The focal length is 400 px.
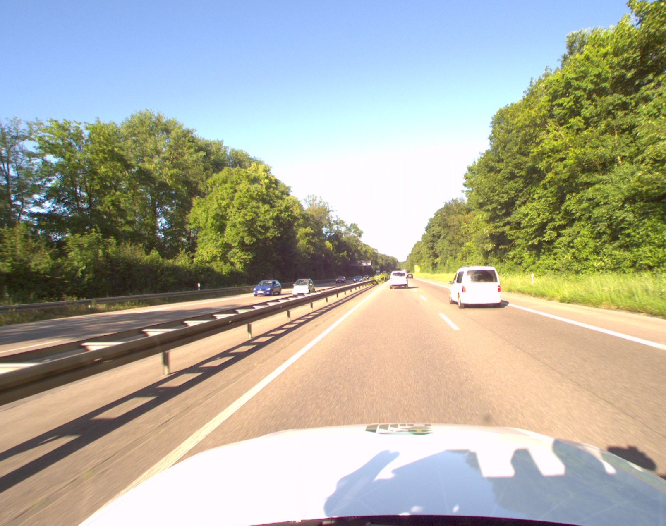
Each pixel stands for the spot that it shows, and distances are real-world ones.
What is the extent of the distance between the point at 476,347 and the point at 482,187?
1171 inches

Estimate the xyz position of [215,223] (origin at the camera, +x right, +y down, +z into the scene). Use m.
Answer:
(-14.69, -4.95, 55.12)

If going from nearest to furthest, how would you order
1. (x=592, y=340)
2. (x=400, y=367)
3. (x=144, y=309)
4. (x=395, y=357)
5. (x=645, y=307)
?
1. (x=400, y=367)
2. (x=395, y=357)
3. (x=592, y=340)
4. (x=645, y=307)
5. (x=144, y=309)

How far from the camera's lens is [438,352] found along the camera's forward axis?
24.4 feet

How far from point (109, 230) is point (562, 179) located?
167ft

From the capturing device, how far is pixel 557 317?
12046 mm

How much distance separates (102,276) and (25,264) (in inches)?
179

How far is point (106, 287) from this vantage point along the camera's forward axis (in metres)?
28.5

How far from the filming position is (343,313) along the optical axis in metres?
15.9

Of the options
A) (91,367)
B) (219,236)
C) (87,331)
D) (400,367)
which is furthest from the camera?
(219,236)

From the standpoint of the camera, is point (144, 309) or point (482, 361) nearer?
point (482, 361)

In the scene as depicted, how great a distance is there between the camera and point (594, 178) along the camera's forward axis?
19504 millimetres

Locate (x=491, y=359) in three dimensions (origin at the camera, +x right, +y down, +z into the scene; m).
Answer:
(2.84, 1.68, 6.73)

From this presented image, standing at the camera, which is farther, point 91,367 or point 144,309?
point 144,309

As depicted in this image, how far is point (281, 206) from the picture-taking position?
5377 cm

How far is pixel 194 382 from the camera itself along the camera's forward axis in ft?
21.5

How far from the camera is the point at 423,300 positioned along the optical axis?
2236cm

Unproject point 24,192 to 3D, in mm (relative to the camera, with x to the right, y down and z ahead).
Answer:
(-31155, -7159, 46999)

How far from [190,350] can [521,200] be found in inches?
1172

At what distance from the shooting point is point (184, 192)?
72443 mm

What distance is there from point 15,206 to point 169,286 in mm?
22990

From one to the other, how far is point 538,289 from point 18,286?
27.6 metres

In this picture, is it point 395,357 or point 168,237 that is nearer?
point 395,357
